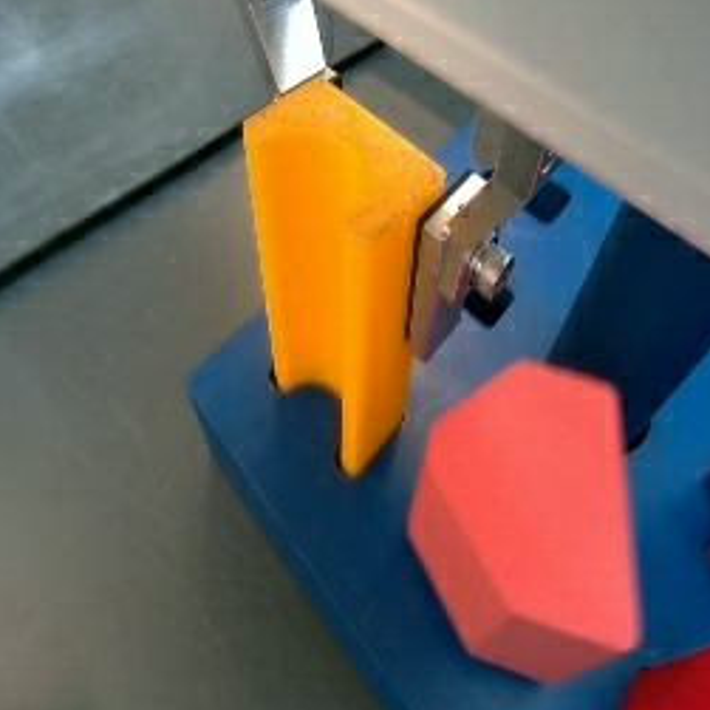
How far is point (97, 128) from point (94, 499) in cm?

17.9 cm

How much greater is the camera distance to point (97, 128) than to point (470, 239) in cm?

17.2 cm

Checking: how far is point (301, 199) from my camera right now in cm?

13.5 cm

Ranking point (69, 100) and point (281, 278) by distance from the camera, which comes out farther?

point (69, 100)

